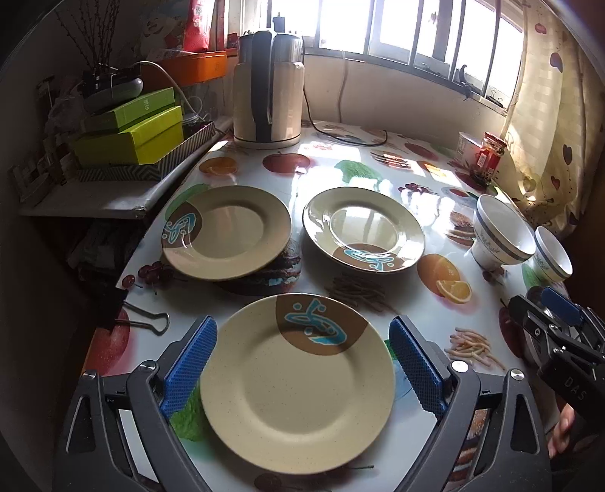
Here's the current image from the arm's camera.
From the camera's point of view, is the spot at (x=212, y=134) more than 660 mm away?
No

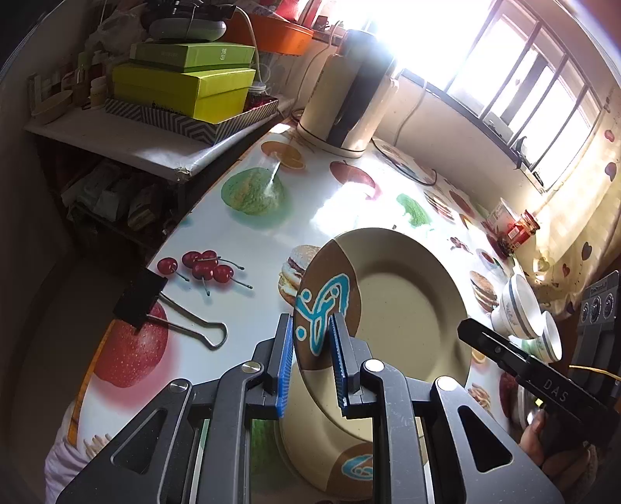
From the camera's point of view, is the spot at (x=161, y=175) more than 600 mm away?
No

